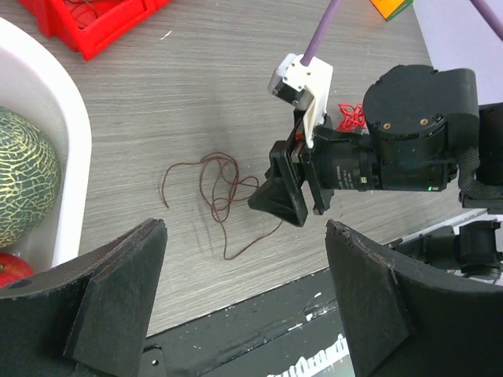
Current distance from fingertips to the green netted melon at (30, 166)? 7.2 in
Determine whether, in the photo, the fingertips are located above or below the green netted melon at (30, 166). below
